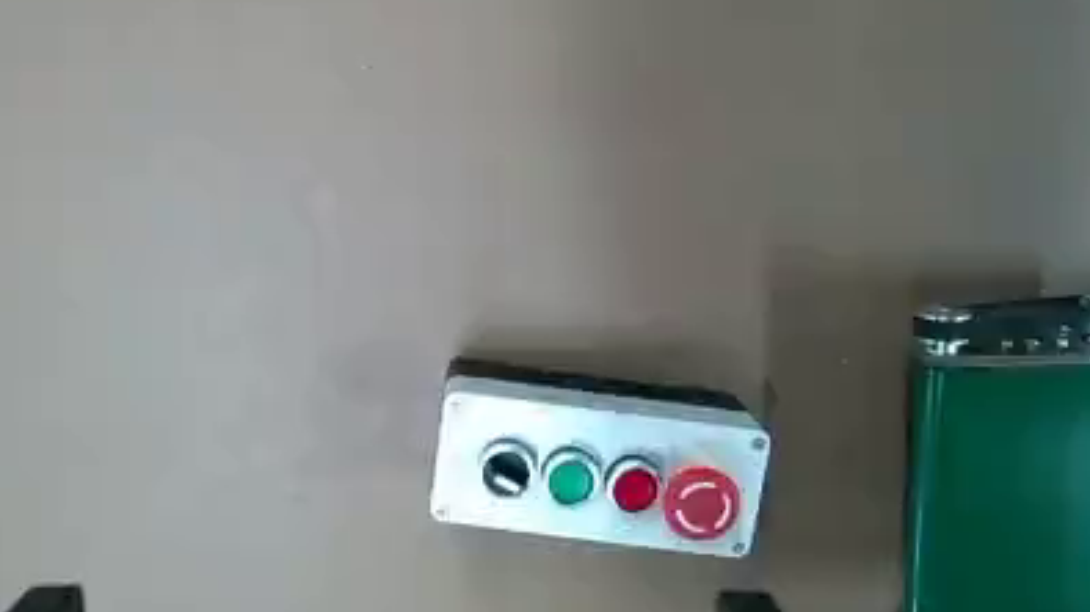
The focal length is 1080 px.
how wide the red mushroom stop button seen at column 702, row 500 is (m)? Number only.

0.038

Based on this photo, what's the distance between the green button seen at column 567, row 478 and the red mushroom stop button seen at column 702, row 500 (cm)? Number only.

6.9

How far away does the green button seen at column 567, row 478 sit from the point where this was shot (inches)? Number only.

21.5

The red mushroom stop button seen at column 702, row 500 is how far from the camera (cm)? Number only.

53.9

